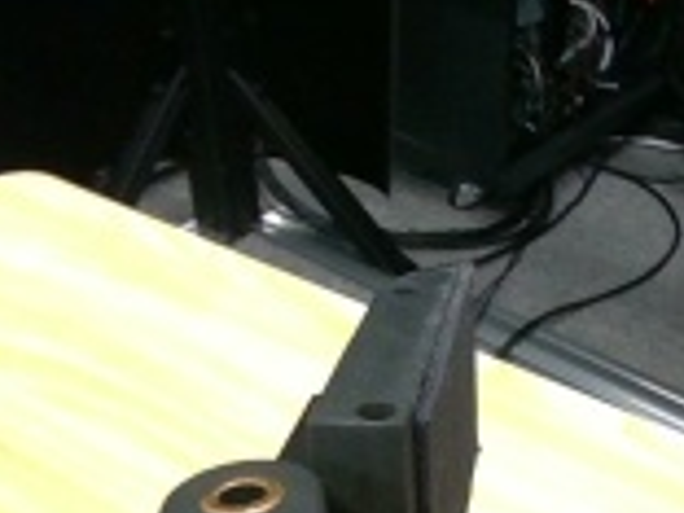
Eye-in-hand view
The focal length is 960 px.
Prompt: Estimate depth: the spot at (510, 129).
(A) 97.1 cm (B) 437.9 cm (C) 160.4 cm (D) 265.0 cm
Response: (C) 160.4 cm

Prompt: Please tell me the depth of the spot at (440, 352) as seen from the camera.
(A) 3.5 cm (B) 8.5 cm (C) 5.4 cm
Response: (B) 8.5 cm

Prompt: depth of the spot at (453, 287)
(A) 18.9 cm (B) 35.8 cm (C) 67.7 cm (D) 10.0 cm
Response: (D) 10.0 cm

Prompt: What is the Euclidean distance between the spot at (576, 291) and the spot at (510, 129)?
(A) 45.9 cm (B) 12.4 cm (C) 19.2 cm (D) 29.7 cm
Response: (D) 29.7 cm

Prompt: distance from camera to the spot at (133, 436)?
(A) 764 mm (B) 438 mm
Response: (B) 438 mm

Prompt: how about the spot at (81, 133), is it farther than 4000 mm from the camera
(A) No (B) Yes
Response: (A) No

